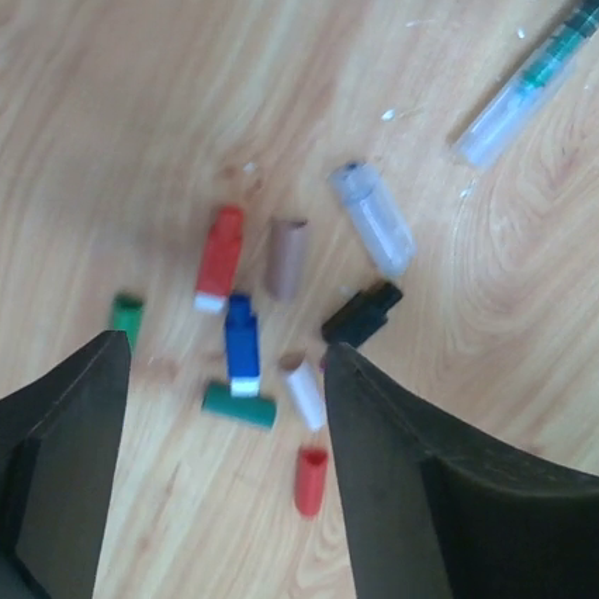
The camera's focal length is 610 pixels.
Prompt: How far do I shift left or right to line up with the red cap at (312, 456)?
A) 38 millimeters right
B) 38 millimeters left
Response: A) 38 millimeters right

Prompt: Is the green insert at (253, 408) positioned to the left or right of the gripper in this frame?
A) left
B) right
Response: B) right

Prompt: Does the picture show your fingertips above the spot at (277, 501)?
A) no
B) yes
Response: B) yes

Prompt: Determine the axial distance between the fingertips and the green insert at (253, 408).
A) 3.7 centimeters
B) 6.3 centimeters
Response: A) 3.7 centimeters

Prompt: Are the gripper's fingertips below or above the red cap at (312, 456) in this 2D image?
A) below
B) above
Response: B) above

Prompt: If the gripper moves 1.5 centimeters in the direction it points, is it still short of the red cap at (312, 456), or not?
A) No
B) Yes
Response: B) Yes

